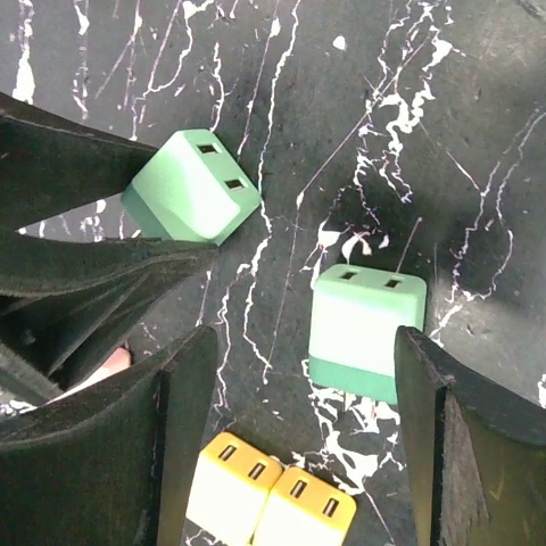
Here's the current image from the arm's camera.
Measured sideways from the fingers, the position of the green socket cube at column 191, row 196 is 4.5 cm to the left.
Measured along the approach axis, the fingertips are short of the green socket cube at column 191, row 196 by 6.8 cm.
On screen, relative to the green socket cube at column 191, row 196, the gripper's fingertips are lower.
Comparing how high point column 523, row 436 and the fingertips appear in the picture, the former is lower.
